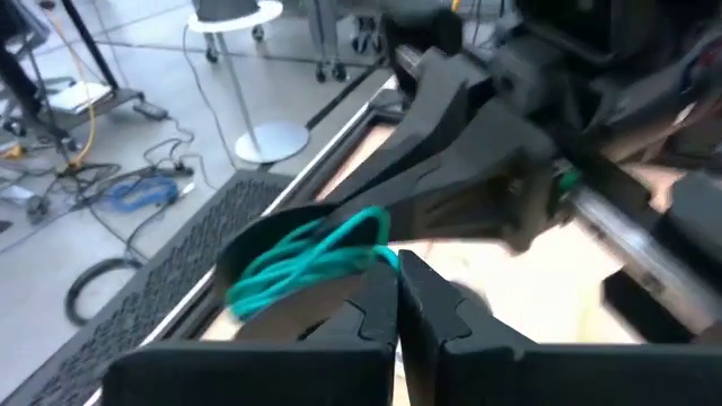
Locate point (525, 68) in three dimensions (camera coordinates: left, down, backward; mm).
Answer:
(-56, -48, -126)

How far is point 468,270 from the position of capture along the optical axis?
0.322 meters

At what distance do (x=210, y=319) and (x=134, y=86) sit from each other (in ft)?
10.265

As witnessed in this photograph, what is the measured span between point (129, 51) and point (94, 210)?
249.3 cm

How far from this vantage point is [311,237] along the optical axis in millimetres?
126

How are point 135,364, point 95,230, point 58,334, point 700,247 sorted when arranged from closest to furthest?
point 135,364, point 700,247, point 58,334, point 95,230

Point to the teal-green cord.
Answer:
(305, 265)

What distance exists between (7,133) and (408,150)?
323.1 cm

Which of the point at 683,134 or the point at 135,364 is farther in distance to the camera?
the point at 683,134

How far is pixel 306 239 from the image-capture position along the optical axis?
4.97 inches

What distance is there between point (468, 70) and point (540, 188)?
52 mm

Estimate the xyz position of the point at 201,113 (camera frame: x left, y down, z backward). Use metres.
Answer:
(1.041, -0.597, -2.330)

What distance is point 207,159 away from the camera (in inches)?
75.03

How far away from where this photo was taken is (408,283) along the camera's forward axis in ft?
0.269

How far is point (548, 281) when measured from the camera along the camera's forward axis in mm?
305

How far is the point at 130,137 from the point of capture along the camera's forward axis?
7.159 feet

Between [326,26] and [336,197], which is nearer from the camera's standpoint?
[336,197]

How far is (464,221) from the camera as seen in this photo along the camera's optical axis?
138mm
